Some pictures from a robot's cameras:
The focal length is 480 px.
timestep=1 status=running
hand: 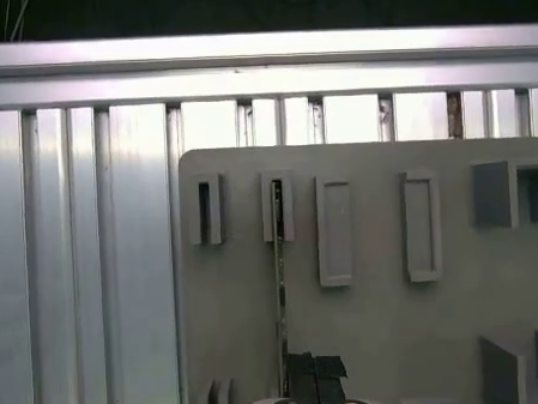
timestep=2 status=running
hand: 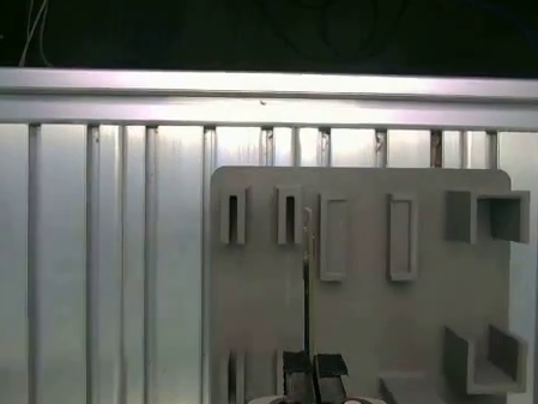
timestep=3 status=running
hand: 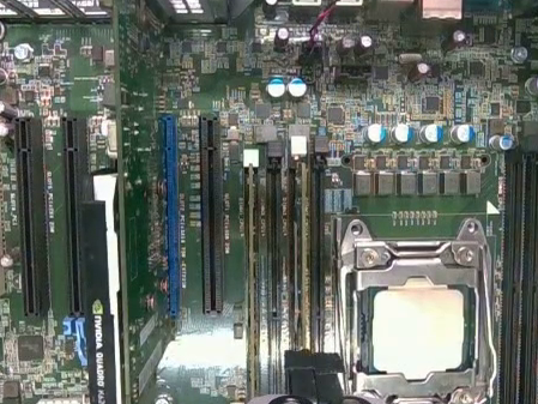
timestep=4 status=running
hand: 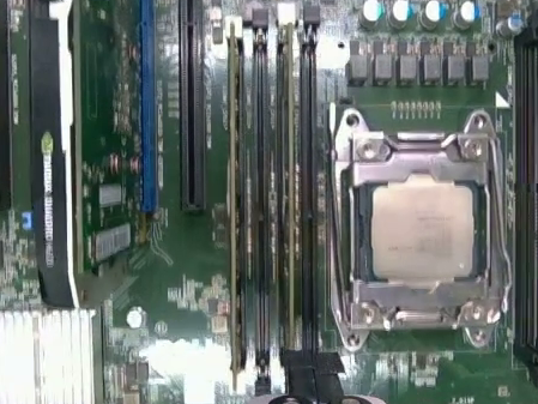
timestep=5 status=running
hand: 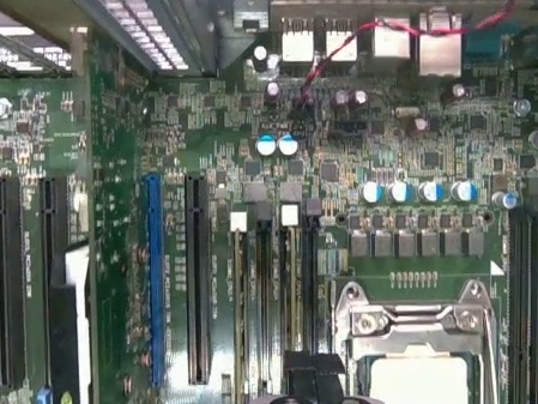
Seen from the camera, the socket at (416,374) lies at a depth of 20.7 cm.
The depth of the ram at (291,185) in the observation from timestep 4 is 20.2 cm.
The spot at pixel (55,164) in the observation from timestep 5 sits 20.8 cm from the camera.
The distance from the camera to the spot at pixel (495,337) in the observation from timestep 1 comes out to 25.9 cm.
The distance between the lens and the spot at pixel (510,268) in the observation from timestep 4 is 20.4 cm.
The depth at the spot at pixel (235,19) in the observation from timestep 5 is 18.2 cm.
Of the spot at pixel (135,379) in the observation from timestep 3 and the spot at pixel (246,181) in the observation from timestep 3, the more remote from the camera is the spot at pixel (246,181) in the observation from timestep 3.
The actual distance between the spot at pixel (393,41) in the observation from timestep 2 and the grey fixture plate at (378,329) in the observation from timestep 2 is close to 97.9 cm.
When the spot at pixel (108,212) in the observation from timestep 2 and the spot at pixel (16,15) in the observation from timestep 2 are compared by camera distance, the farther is the spot at pixel (16,15) in the observation from timestep 2.
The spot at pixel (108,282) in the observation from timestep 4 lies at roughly 16.3 cm from the camera.
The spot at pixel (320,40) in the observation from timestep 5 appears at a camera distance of 19.8 cm.
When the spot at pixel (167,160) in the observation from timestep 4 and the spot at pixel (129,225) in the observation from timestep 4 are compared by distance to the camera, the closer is the spot at pixel (129,225) in the observation from timestep 4.
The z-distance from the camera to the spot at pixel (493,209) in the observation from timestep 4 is 20.3 cm.
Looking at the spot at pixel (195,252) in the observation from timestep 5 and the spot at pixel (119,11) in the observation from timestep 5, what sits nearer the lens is the spot at pixel (119,11) in the observation from timestep 5.
